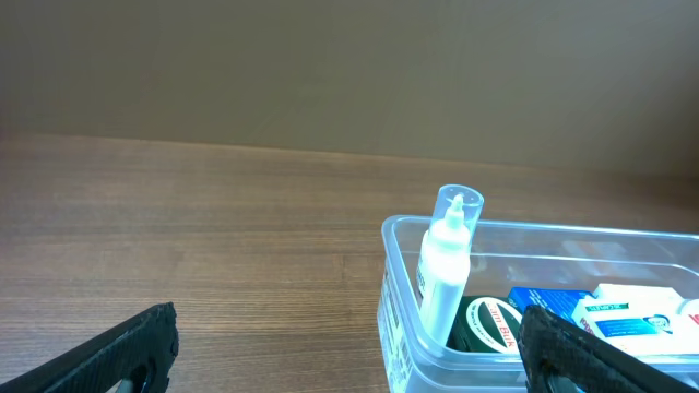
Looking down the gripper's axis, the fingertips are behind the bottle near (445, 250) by 0.124 metres.
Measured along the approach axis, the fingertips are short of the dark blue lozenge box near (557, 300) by 0.174 metres.
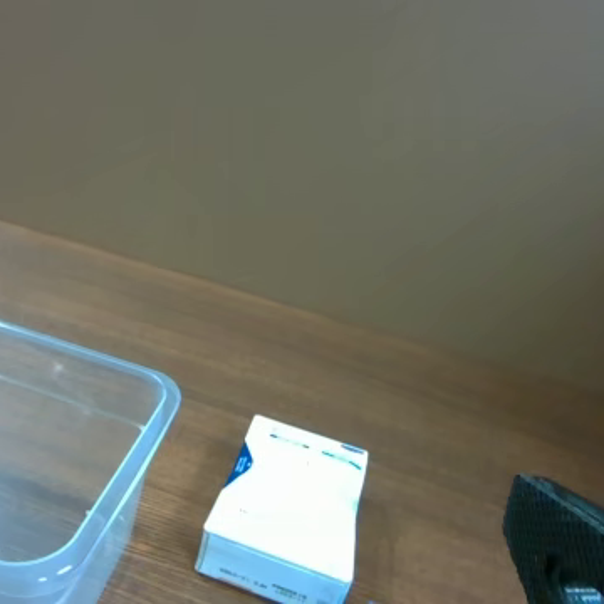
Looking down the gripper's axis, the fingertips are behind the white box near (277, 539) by 0.131 metres.
